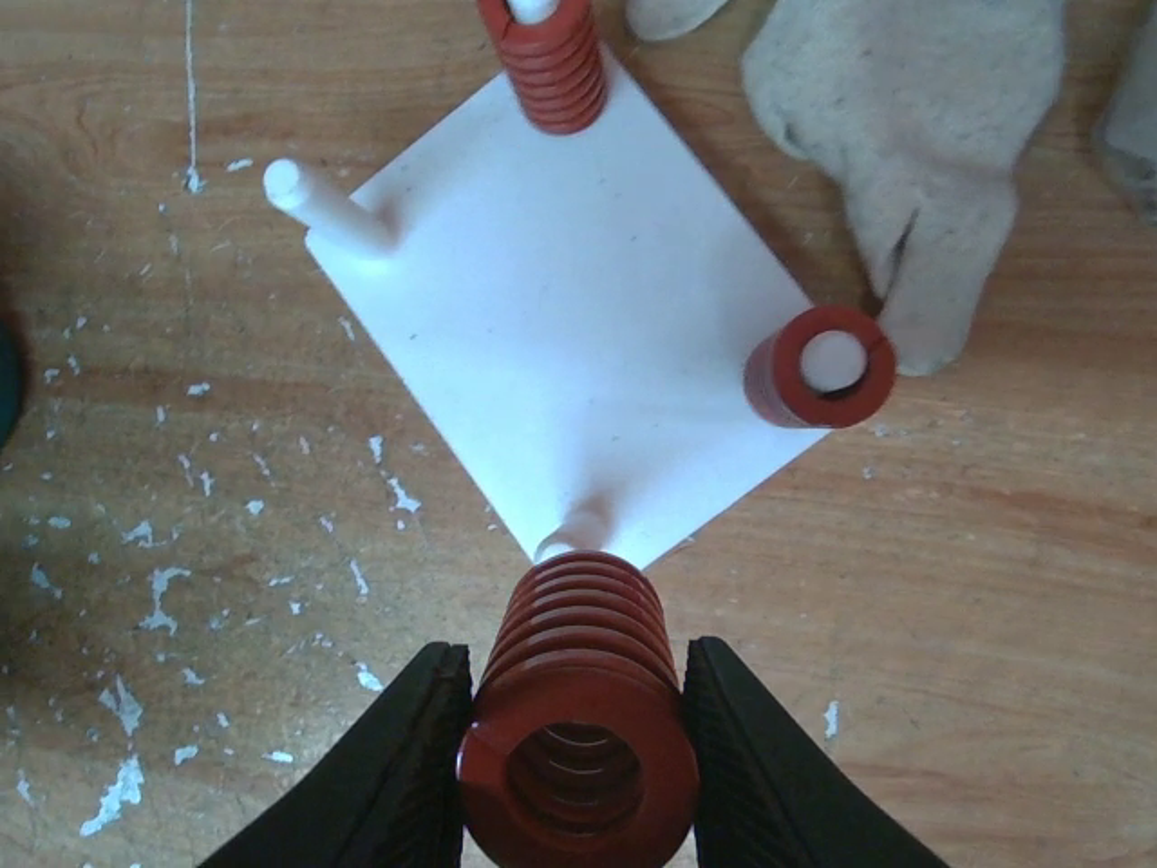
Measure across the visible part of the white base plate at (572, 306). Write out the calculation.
Actual span ~ 15.8 cm
Opposite edges: (440, 124), (728, 507)
Span in the image = sqrt((728 - 440)**2 + (507 - 124)**2) = 479 px
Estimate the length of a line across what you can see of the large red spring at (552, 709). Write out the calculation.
Actual span ~ 2.5 cm
Opposite edges: (476, 709), (678, 709)
Span in the image = 678 - 476 = 202 px
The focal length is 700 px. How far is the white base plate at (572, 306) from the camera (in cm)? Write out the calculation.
Depth = focal length * actual span / span in the image = 700 * 15.8 / 479 = 23.1 cm
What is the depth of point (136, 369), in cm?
26.4
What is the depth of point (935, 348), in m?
0.22
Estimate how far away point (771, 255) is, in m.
0.22
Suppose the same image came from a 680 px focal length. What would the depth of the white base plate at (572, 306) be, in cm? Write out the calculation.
Depth = focal length * actual span / span in the image = 680 * 15.8 / 479 = 22.4 cm
